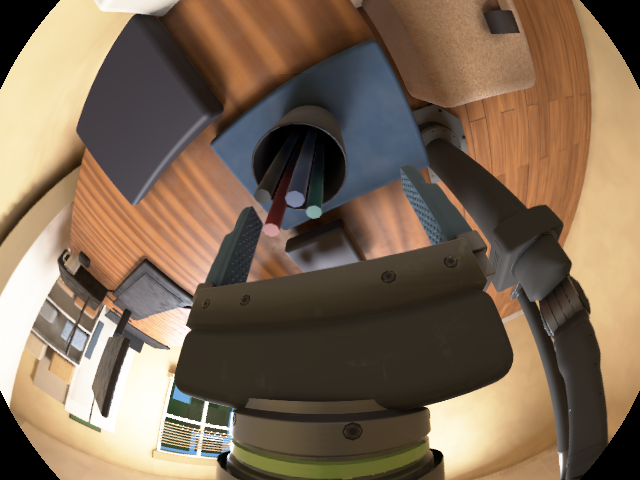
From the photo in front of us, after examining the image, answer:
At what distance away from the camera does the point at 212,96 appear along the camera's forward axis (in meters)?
0.24

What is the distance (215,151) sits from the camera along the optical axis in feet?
0.97

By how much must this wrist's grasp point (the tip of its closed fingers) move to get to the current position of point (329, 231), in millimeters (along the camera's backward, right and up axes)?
(-227, 12, -16)

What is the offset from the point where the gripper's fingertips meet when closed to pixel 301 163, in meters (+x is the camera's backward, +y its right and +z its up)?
(-0.003, -0.018, 0.026)

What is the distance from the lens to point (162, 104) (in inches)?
8.14

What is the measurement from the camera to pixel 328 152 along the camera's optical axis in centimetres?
29.6

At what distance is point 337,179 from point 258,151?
0.09m

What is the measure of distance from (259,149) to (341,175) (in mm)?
86

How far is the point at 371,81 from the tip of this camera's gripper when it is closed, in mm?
203

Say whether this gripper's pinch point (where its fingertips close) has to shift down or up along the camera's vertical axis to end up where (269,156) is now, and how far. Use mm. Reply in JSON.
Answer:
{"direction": "up", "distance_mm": 67}

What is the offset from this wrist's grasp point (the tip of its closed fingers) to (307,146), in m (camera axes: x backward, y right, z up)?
(-0.035, -0.016, 0.056)

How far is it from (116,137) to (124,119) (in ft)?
0.15

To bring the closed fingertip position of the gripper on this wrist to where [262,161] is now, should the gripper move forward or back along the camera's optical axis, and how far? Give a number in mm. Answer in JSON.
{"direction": "forward", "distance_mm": 60}

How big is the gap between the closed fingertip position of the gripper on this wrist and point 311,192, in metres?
0.02

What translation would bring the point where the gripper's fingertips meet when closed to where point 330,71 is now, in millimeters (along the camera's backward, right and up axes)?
(-66, 9, 188)

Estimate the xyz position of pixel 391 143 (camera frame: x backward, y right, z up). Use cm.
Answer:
(-28.3, 10.6, 14.4)

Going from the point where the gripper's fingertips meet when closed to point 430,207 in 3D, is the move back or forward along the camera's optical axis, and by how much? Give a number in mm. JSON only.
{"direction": "back", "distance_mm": 55}

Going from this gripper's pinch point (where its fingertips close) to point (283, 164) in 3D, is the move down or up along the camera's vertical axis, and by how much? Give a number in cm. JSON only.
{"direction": "up", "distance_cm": 3.3}

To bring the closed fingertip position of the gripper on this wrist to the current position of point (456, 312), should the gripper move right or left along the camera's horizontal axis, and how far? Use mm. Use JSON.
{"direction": "right", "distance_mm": 31}

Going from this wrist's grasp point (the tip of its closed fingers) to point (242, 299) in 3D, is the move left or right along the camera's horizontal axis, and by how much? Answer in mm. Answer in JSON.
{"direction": "left", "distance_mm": 33}
